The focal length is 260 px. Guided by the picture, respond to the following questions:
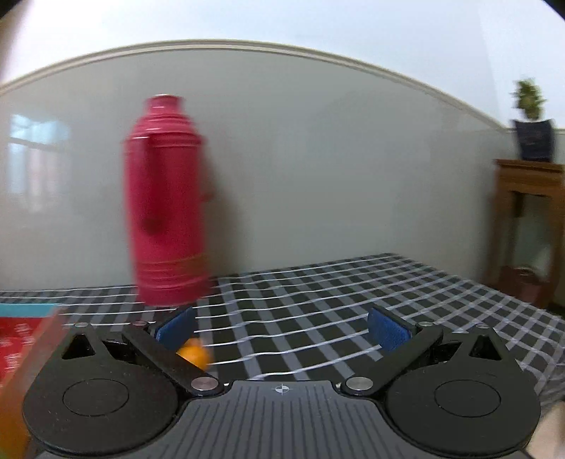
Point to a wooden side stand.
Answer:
(530, 175)

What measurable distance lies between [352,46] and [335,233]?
552mm

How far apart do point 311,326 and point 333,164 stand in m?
0.414

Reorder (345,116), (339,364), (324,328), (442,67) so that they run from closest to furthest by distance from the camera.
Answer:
1. (339,364)
2. (324,328)
3. (345,116)
4. (442,67)

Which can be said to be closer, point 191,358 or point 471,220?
point 191,358

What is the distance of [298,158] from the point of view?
58.4 centimetres

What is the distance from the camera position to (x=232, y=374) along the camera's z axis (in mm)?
249

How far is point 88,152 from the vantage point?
17.03 inches

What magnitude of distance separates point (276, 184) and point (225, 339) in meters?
0.370

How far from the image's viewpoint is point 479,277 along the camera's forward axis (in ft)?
3.044

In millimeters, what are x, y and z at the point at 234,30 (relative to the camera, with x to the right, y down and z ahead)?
(-115, -527, 488)

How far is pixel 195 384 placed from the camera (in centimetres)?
5.6

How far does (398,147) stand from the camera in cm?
66.9

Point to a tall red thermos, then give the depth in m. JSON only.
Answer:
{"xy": [168, 201], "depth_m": 0.373}

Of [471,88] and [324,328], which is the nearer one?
[324,328]

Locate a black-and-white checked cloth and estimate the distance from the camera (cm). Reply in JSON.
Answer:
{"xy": [335, 293], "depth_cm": 45.4}

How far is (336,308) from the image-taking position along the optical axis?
0.399 meters

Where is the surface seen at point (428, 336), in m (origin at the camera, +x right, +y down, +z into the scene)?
(0.049, 0.031, 0.074)

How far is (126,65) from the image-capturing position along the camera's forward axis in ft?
1.377

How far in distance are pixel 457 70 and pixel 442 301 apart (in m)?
0.998
